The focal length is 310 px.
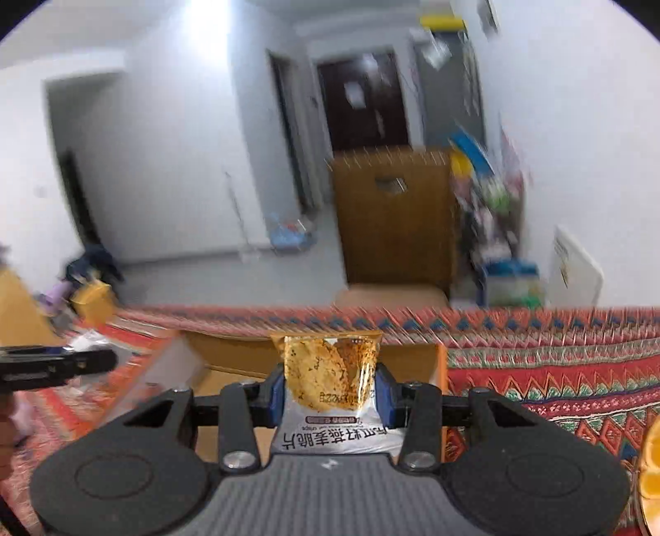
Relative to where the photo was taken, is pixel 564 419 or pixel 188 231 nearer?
pixel 564 419

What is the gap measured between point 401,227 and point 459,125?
6.468 feet

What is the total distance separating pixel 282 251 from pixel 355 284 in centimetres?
183.2

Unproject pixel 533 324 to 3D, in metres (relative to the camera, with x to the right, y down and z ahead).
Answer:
(0.276, 0.036, 0.353)

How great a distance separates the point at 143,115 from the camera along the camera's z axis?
2.291m

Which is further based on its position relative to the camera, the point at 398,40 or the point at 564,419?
the point at 398,40

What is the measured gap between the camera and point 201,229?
2867 millimetres

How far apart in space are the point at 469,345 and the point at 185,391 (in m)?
0.344

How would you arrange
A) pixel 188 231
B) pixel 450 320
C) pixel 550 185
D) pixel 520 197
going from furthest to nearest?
pixel 188 231
pixel 520 197
pixel 550 185
pixel 450 320

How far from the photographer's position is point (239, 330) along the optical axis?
467 mm

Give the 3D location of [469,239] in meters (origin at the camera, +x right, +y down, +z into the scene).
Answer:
(0.917, -0.390, 1.875)

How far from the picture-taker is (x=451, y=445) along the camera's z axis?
237 mm

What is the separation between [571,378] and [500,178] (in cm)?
159.5

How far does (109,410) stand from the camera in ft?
0.839

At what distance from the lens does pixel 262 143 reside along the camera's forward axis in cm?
257.6

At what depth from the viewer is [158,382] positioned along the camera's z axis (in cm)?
32.7

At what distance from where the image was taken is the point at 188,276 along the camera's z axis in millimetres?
2690

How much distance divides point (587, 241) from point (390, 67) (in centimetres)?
393.9

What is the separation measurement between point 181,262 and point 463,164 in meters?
2.917

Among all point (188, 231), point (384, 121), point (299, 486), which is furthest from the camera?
point (384, 121)

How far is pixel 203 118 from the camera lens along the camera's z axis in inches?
87.27

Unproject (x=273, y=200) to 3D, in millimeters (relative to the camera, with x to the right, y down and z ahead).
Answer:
(-562, -938, 2822)

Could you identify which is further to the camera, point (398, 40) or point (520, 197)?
point (398, 40)
